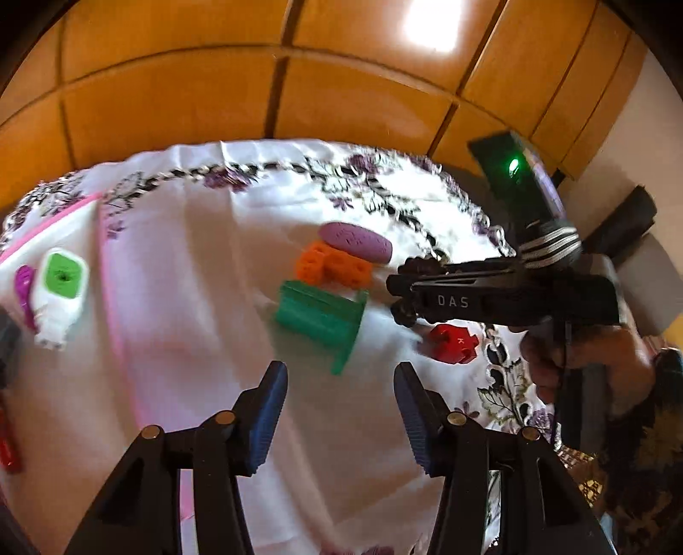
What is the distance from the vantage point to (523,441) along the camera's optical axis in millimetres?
58

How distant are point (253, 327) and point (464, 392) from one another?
183 millimetres

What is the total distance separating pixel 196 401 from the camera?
14.2cm

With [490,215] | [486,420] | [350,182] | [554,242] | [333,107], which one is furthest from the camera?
[490,215]

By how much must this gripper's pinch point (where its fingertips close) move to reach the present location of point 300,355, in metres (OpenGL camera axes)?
(-0.028, -0.006, -0.053)

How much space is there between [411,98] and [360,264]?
439 millimetres

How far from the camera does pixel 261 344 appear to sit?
0.589ft

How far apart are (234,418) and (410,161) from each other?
50.6 centimetres

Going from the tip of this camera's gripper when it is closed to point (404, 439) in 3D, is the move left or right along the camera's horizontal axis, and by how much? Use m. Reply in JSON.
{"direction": "right", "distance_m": 0.047}

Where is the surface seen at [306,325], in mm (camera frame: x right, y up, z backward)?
(-23, -18, -182)

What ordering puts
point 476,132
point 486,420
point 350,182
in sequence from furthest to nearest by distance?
point 476,132 > point 350,182 > point 486,420

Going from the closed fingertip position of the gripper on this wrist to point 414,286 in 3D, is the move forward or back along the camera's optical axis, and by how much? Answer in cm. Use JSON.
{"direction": "forward", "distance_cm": 2.0}

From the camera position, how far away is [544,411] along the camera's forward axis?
0.671ft

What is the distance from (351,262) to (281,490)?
0.599ft

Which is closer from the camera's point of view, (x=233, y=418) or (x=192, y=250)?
(x=233, y=418)

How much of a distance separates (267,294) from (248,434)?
146 mm

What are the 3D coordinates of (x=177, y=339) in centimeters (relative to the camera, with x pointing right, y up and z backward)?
(-11.6, -2.9, -16.0)

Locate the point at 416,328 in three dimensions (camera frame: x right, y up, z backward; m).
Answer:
(0.068, -0.027, -0.226)

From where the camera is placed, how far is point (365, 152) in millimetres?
407

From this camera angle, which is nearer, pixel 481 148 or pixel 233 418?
pixel 233 418

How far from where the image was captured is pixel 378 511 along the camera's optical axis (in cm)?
12.9

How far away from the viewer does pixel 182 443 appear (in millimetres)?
63

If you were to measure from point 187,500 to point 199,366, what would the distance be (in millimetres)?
92

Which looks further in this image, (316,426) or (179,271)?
(179,271)

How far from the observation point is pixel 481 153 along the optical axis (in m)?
0.106

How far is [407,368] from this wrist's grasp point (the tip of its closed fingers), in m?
0.038

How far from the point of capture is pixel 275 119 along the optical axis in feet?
1.223
